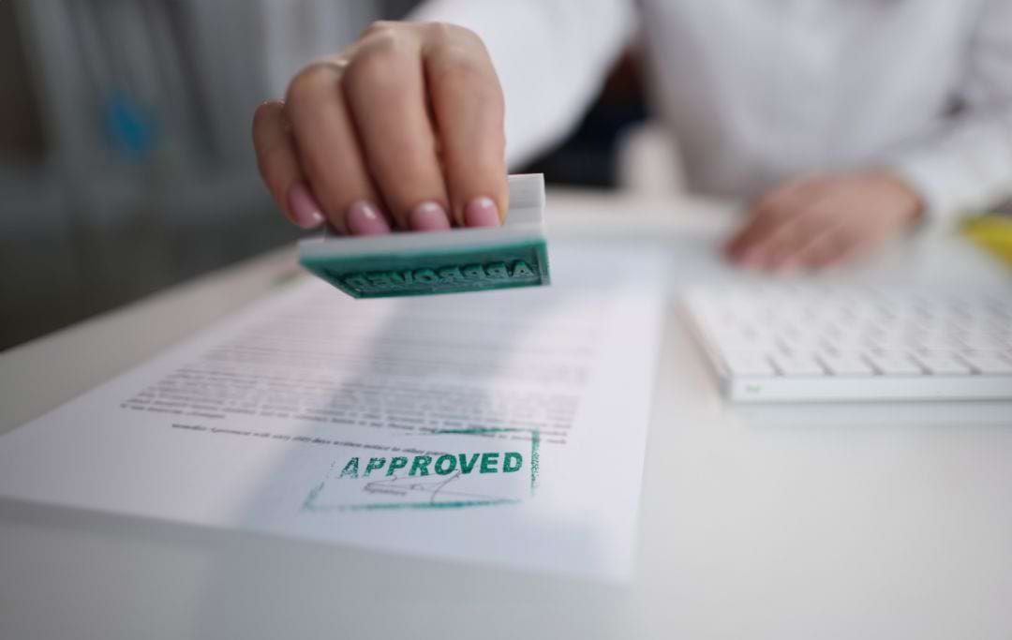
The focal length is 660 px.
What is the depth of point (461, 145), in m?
0.146
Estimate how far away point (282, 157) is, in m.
0.157
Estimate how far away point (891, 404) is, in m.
0.189
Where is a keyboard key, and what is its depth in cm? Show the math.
Pixel: (894, 364)
Endpoints: (867, 356), (923, 371)
Size in pixels = sqrt((923 - 867)**2 + (371 - 356)**2) = 58 px
Actual size ~ 1.7 cm
Distance from the camera = focal length * actual size / size in pixels = 660 * 1.7 / 58 = 19.3 cm
